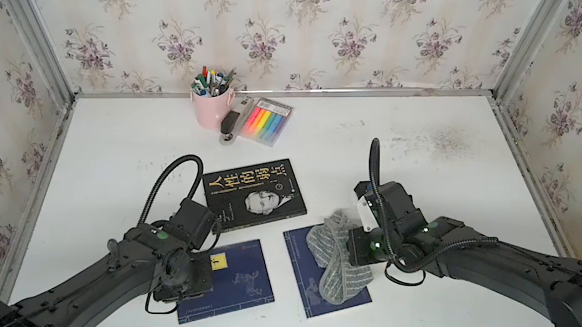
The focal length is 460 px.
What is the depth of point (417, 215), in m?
0.715
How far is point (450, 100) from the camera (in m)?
1.253
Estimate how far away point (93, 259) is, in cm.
55.7
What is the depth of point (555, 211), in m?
1.069
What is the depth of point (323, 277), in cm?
88.9
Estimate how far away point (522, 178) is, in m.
1.079
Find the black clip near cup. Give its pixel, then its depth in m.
(226, 136), 1.127 m
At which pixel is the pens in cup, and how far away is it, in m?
(208, 82), 1.128 m
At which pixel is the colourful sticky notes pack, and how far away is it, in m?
(265, 122), 1.165 m
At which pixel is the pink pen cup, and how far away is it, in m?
(210, 110), 1.127 m
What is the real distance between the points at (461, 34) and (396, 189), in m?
0.629
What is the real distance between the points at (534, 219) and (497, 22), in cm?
47.7
